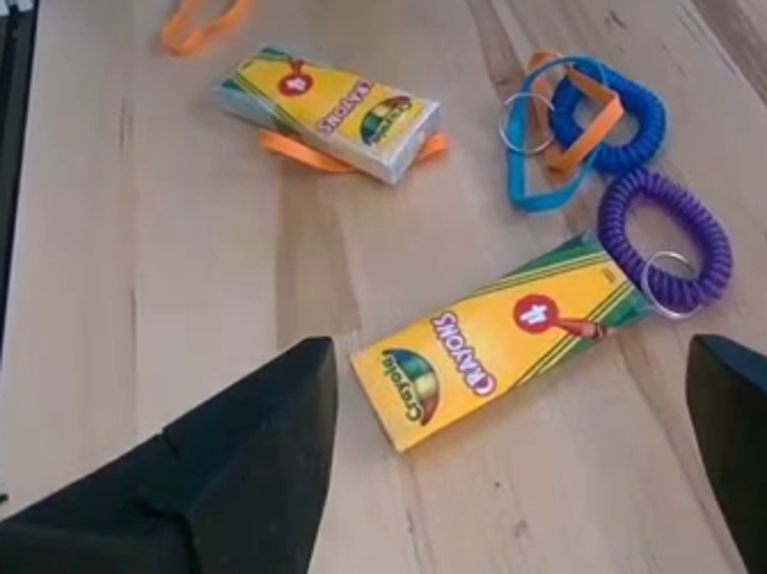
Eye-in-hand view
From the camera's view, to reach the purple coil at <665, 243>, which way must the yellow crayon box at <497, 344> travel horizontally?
right
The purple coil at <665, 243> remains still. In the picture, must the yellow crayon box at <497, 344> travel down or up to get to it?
up
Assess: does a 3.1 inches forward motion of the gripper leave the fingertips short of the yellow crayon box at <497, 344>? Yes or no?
Yes
